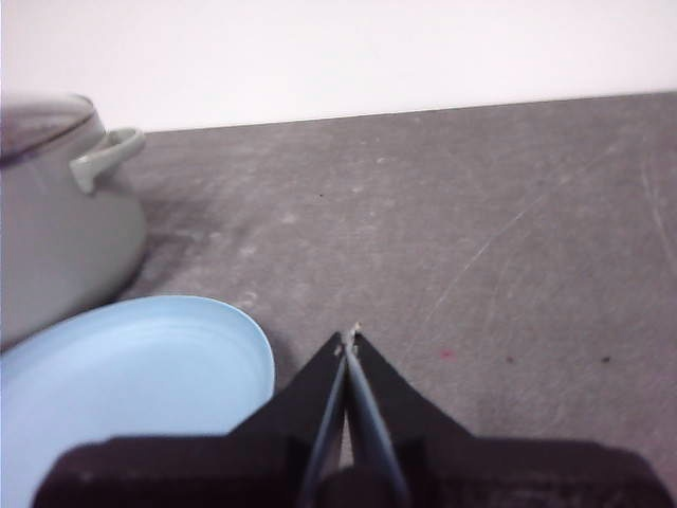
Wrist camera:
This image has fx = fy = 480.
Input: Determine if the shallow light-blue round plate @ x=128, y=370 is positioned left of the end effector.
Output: Yep
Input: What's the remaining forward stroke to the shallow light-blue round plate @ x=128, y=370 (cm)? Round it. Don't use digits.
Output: Fifteen centimetres
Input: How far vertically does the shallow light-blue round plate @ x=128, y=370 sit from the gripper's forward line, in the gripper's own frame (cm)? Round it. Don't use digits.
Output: Down by twelve centimetres
